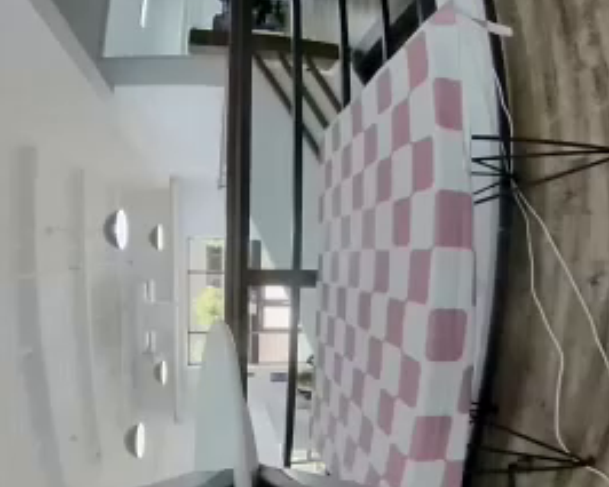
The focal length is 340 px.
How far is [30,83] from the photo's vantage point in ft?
7.505

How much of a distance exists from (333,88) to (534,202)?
6.720 ft

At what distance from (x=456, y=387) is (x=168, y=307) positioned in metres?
6.158

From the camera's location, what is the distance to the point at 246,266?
109.4 centimetres

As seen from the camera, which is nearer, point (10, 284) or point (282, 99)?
point (282, 99)

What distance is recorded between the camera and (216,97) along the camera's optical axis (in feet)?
12.036

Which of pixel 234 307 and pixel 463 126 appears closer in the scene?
pixel 463 126

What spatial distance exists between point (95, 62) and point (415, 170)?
3.893 meters

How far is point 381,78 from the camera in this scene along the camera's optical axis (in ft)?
2.245

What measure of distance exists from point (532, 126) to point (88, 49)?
12.320ft

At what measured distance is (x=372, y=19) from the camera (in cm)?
244.7

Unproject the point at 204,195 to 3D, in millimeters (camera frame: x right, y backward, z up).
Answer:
(-1818, -6247, 919)

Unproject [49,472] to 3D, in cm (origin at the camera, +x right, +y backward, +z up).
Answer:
(-339.2, -324.0, -302.4)

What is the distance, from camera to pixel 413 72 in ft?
1.869

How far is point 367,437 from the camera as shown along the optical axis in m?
0.668

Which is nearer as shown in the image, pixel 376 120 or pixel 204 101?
pixel 376 120

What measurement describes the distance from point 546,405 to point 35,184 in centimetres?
520.6

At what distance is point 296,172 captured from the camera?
1.179 m

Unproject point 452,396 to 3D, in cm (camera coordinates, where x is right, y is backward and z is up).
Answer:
(24.3, -50.9, -23.8)

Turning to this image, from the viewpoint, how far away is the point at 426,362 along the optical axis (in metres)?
0.510

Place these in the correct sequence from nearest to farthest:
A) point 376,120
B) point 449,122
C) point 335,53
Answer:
1. point 449,122
2. point 376,120
3. point 335,53

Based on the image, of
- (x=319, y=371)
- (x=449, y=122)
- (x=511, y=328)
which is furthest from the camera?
(x=511, y=328)

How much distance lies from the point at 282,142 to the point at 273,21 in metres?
2.579
